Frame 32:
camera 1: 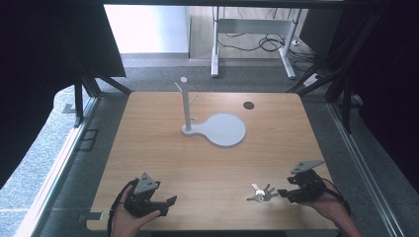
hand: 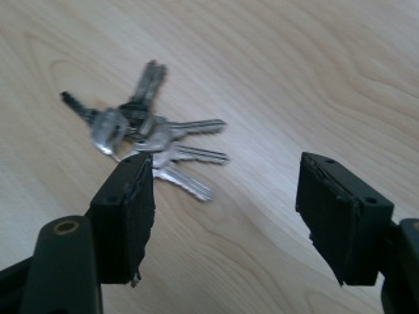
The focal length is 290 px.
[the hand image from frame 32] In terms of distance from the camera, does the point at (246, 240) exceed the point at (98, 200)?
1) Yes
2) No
1) Yes
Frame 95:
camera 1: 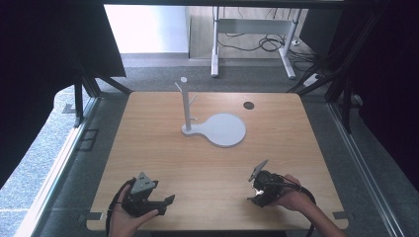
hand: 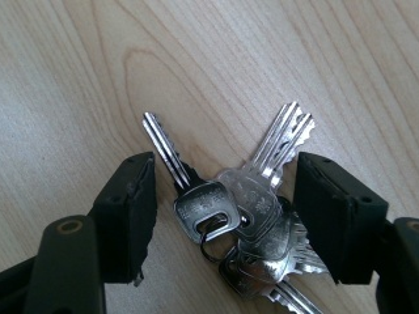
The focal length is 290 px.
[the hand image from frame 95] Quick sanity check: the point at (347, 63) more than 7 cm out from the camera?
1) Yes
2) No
1) Yes
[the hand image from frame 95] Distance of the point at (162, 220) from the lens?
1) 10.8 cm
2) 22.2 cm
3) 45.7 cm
1) 10.8 cm
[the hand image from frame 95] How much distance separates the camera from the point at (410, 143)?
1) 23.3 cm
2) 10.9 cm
2) 10.9 cm
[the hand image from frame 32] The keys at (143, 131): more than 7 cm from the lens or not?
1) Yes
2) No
1) Yes
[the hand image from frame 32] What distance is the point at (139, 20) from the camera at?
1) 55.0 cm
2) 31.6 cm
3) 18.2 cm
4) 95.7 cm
3) 18.2 cm
